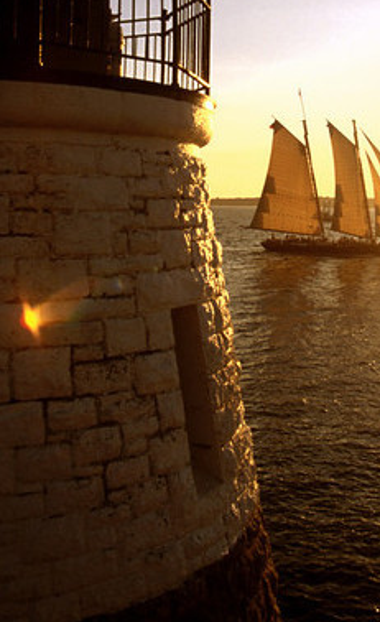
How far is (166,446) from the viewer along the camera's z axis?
19.0ft

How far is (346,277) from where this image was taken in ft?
194

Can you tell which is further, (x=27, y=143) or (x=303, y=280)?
(x=303, y=280)

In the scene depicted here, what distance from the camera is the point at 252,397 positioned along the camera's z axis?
23.7 meters

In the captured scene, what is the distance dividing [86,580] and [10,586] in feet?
1.78

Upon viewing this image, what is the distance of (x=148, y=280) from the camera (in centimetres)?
578

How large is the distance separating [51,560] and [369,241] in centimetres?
7082

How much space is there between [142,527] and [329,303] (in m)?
40.8

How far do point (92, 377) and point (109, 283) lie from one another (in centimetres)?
75

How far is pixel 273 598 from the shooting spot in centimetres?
760

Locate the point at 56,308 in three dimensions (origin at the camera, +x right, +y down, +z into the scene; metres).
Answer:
(-1.01, -0.03, 5.28)

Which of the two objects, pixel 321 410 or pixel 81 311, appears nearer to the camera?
pixel 81 311

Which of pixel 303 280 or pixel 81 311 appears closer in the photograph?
pixel 81 311

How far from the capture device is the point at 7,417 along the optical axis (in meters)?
5.14

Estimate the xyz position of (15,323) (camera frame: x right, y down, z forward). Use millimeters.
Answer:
(-1284, 78, 5180)

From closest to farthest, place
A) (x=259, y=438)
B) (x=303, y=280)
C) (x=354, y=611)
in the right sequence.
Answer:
(x=354, y=611) → (x=259, y=438) → (x=303, y=280)

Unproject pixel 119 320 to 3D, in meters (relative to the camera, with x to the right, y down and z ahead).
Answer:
(-0.56, 0.06, 5.57)

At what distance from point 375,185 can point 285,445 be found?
5846 centimetres

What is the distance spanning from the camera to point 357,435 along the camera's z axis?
19971mm

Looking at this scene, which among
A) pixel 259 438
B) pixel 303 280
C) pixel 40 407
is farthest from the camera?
pixel 303 280

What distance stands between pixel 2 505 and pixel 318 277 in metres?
55.8

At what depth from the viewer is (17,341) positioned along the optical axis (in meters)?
5.18

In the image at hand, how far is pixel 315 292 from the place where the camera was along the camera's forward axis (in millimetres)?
50511
